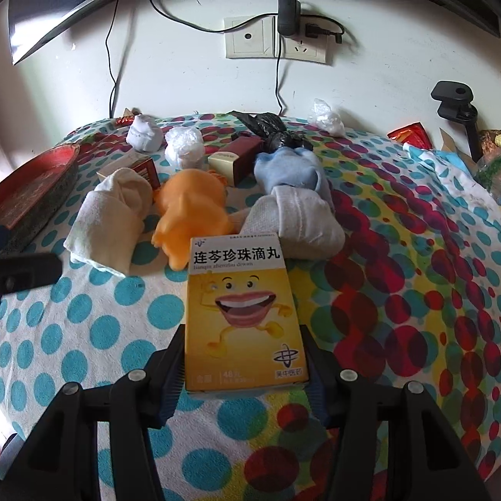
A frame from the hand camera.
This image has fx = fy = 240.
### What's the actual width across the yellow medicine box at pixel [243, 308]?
approximately 49mm

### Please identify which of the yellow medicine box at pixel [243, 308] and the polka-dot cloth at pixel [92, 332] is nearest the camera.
the yellow medicine box

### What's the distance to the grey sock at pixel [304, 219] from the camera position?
approximately 132mm

